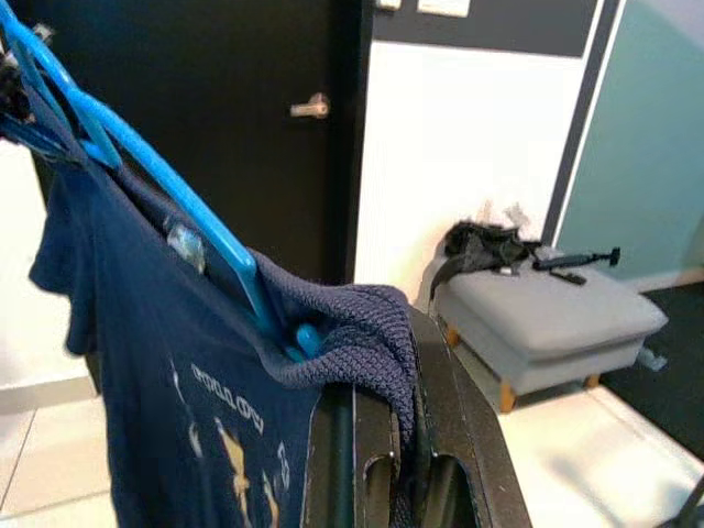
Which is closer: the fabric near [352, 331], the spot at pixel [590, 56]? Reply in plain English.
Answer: That's the fabric near [352, 331].
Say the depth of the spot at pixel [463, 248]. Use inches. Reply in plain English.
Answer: Its depth is about 53.7 inches.
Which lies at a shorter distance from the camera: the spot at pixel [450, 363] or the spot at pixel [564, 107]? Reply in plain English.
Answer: The spot at pixel [450, 363].
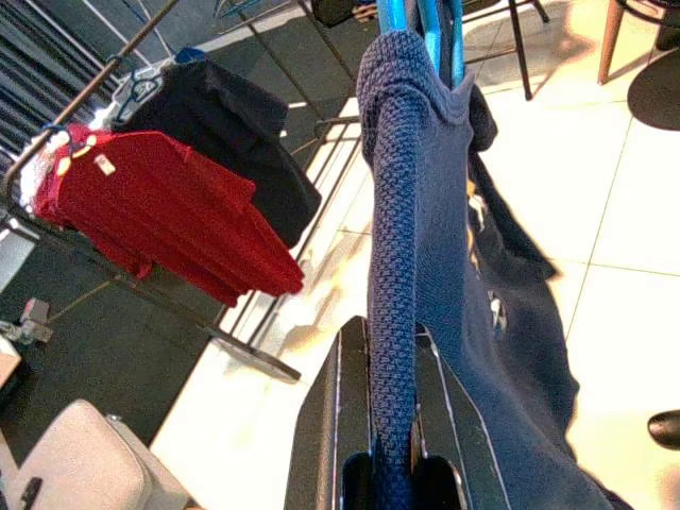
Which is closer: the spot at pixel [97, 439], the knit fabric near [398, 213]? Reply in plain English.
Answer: That's the knit fabric near [398, 213].
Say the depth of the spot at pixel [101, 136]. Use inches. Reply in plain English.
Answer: Its depth is about 38.1 inches.
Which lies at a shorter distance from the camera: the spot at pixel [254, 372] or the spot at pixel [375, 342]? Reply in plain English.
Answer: The spot at pixel [375, 342].
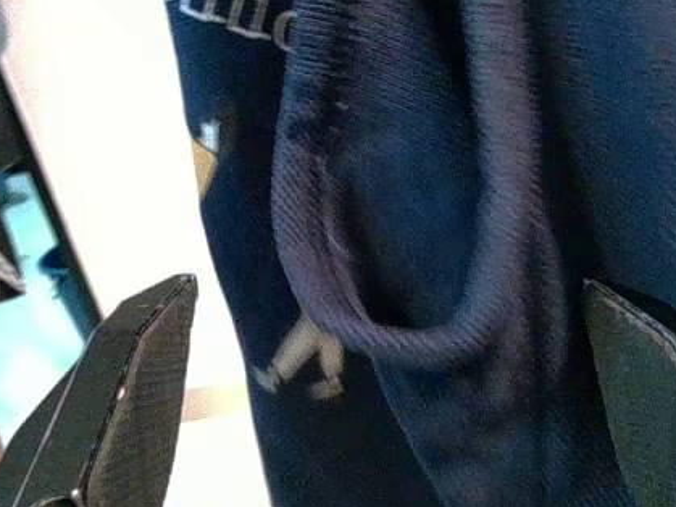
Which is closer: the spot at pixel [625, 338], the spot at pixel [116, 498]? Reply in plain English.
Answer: That's the spot at pixel [116, 498].
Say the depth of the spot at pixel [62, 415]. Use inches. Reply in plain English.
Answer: Its depth is about 3.1 inches.
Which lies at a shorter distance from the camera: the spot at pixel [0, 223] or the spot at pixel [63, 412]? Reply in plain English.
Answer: The spot at pixel [63, 412].
